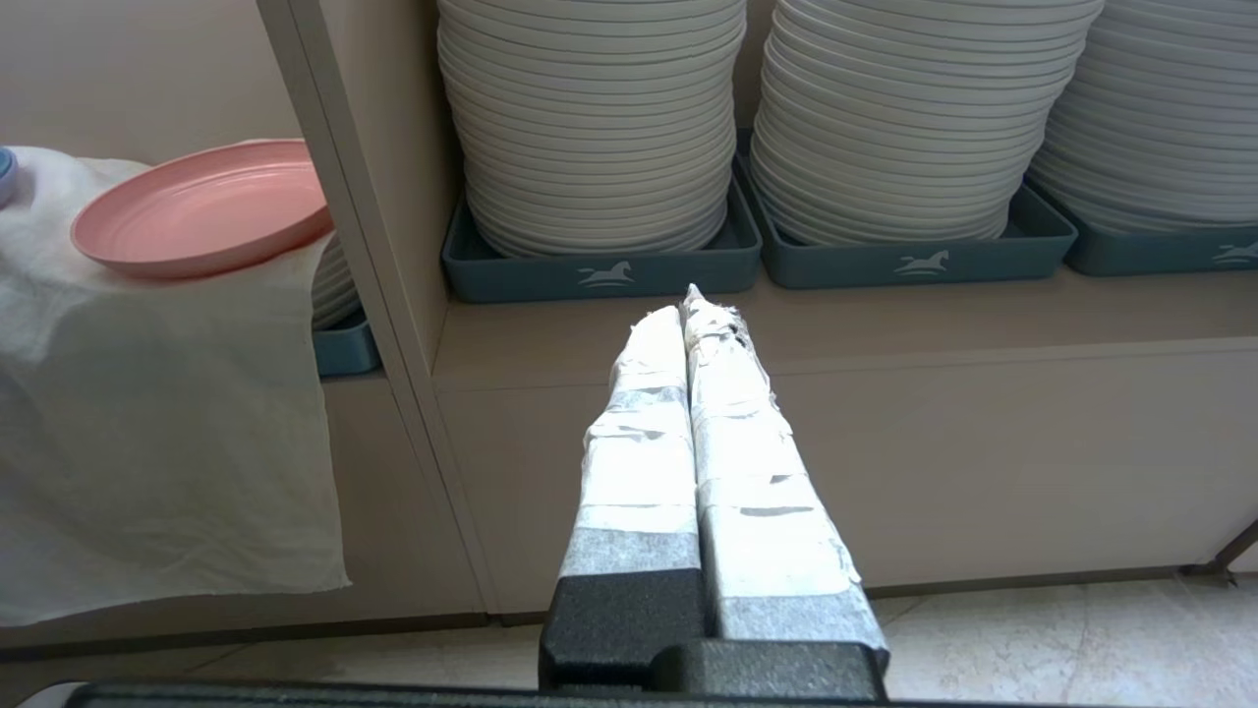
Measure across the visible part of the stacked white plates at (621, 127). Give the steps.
Actual size ≈ 21.8 cm
Endpoints: (456, 127), (733, 127)
Size in the image = 733 − 456 = 277 px
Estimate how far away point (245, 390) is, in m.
0.44
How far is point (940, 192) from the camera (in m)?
0.49
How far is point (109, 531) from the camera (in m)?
0.50
